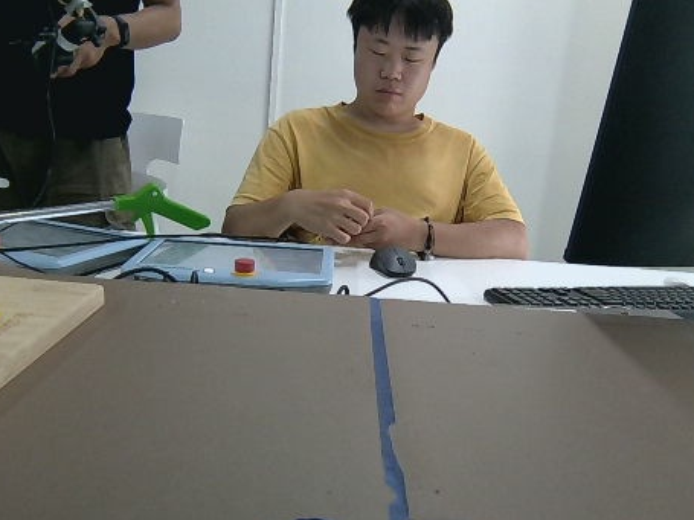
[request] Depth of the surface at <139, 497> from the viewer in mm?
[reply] Approximately 333mm
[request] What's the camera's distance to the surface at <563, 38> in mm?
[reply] Approximately 2466mm
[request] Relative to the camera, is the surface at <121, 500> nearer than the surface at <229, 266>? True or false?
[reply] True
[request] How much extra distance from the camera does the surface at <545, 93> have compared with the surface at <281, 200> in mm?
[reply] Approximately 1234mm
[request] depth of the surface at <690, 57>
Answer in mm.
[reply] Approximately 688mm
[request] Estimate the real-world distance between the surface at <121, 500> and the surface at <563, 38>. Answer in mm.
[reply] Approximately 2468mm
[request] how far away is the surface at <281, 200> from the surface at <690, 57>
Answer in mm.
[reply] Approximately 745mm
